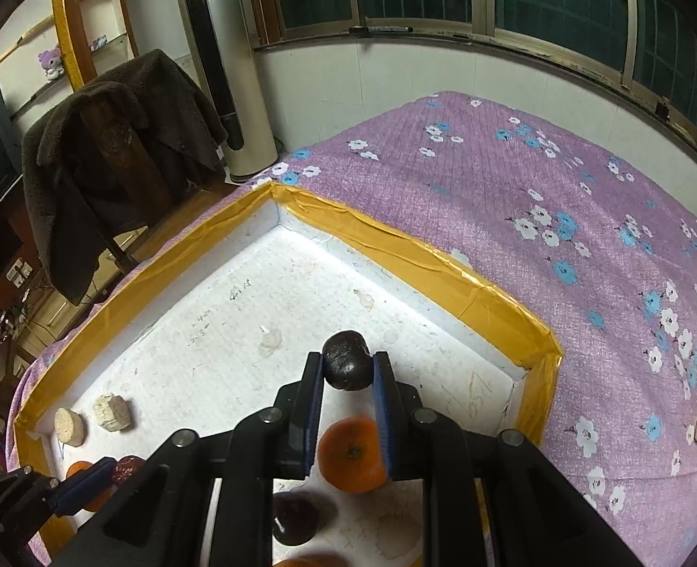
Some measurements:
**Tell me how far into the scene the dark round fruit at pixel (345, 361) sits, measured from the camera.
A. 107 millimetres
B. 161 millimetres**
A. 107 millimetres

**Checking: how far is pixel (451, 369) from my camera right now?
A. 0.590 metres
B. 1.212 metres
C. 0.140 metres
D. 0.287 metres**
C. 0.140 metres

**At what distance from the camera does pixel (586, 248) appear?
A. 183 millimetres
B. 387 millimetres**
A. 183 millimetres

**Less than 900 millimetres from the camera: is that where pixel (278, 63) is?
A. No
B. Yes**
A. No

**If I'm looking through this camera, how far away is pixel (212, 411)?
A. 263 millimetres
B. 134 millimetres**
B. 134 millimetres

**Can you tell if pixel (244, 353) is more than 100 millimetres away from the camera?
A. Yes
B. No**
A. Yes

